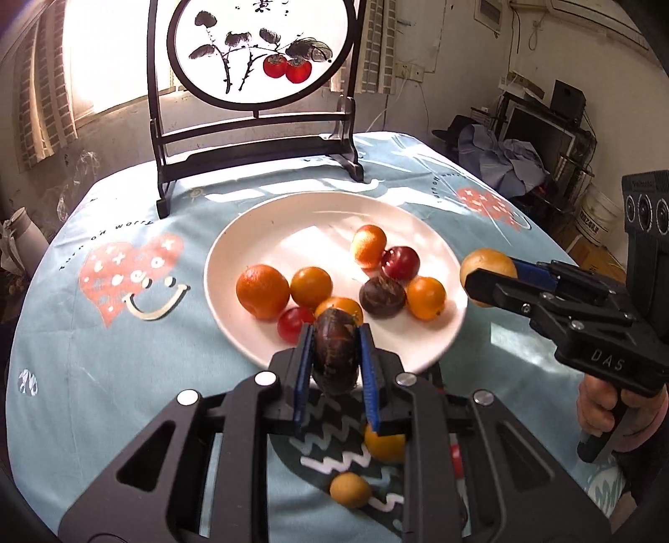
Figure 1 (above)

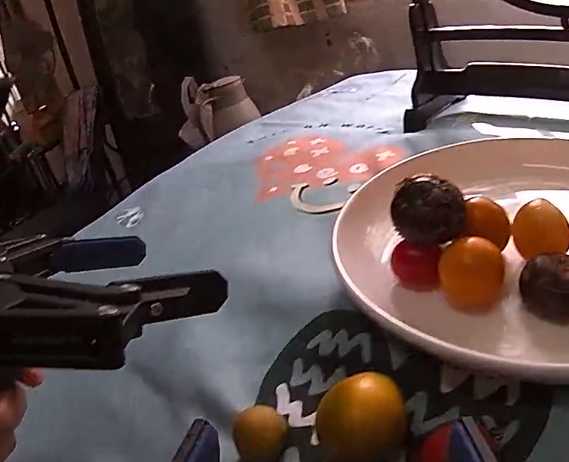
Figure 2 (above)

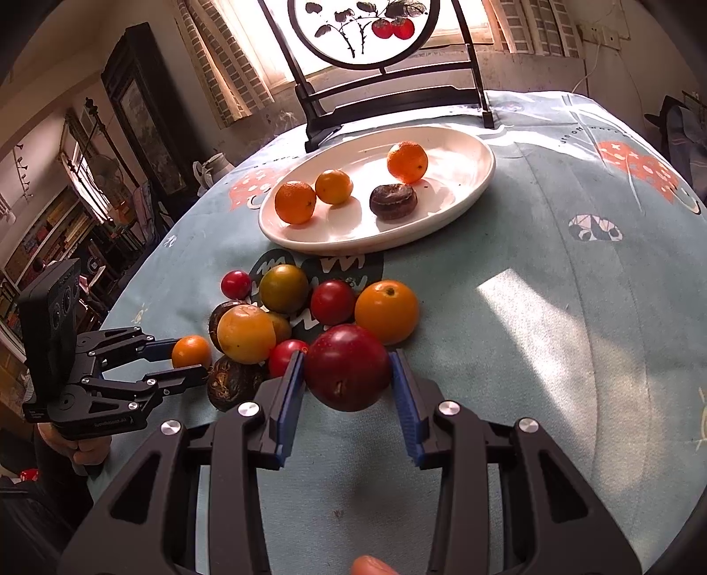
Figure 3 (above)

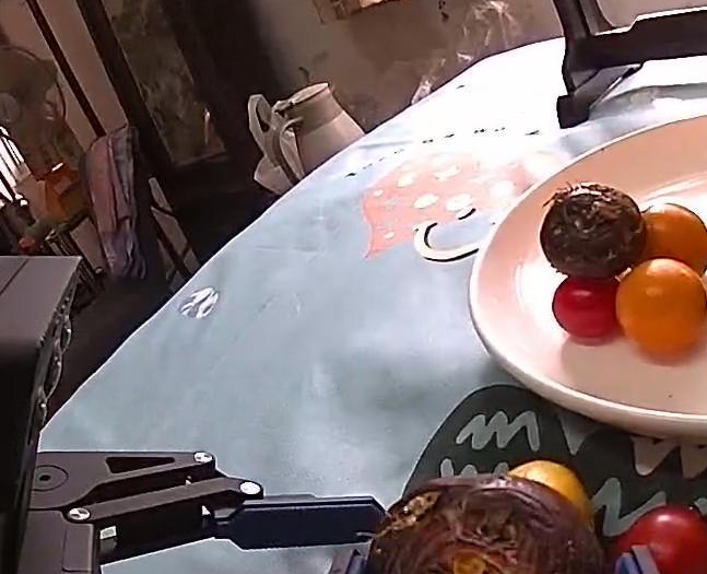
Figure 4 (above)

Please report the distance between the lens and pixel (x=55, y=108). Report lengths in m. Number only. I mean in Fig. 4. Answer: 2.249
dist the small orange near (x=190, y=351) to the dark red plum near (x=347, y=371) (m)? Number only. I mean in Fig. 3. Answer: 0.149
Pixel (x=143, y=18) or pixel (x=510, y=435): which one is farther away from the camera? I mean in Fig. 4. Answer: pixel (x=143, y=18)
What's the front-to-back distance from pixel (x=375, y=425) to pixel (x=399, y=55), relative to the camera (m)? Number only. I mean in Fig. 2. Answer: 1.030
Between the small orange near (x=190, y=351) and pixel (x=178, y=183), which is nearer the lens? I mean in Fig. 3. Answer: small orange near (x=190, y=351)
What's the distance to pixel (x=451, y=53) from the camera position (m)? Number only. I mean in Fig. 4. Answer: 1.278
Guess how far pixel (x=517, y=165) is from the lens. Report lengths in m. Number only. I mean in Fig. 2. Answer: 0.342
